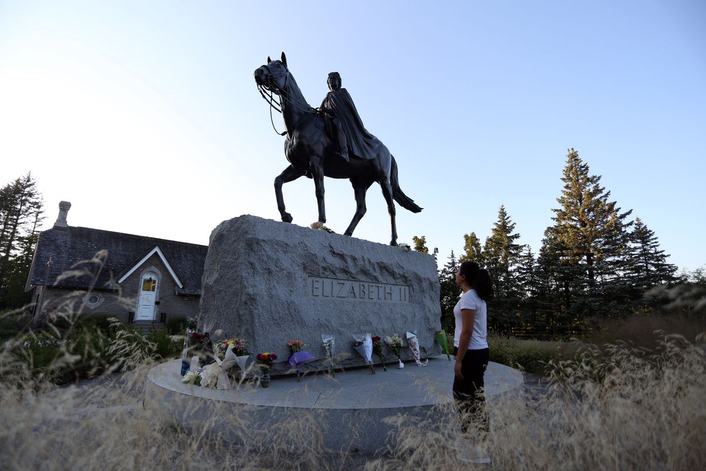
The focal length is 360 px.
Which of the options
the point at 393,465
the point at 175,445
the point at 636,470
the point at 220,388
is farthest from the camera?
the point at 220,388

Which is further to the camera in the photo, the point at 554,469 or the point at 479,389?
the point at 479,389

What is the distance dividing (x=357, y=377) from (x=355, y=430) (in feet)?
5.44

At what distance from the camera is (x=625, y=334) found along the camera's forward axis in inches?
327

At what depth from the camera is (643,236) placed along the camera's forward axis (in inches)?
871

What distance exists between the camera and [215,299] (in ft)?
16.1

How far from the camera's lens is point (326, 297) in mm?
5320

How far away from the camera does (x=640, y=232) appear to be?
73.1 feet

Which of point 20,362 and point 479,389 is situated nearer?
point 20,362

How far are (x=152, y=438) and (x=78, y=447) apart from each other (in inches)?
20.8

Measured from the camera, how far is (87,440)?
2207 mm

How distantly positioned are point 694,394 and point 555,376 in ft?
3.73

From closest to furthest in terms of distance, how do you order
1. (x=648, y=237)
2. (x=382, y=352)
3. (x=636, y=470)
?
1. (x=636, y=470)
2. (x=382, y=352)
3. (x=648, y=237)

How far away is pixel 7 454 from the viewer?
149 centimetres

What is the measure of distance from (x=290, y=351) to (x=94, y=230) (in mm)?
19360

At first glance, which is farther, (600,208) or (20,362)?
(600,208)

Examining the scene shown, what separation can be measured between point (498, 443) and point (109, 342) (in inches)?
350

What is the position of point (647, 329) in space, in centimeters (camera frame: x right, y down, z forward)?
(645, 205, 796)

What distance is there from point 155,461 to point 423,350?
5038mm

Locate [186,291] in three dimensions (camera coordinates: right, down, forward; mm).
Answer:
(-8430, 2850, 18438)

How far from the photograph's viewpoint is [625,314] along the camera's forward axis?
1853 centimetres

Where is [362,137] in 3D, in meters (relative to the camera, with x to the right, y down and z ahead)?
(0.18, -1.77, 6.56)

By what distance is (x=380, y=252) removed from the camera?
6.22m
